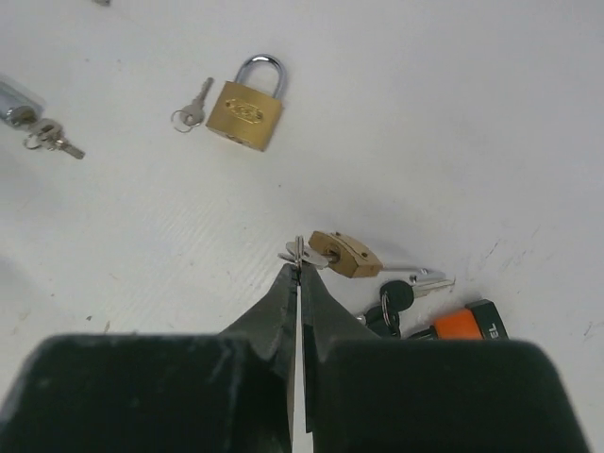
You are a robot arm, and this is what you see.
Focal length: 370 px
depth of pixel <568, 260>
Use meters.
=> approx. 0.269 m
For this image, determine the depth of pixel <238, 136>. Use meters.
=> approx. 0.274 m
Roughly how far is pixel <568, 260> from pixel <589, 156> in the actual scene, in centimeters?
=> approx. 8.1 cm
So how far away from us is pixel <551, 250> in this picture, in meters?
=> approx. 0.270 m
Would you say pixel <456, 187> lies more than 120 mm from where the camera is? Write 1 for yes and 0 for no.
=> 1
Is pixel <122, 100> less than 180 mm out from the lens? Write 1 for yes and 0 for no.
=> 0
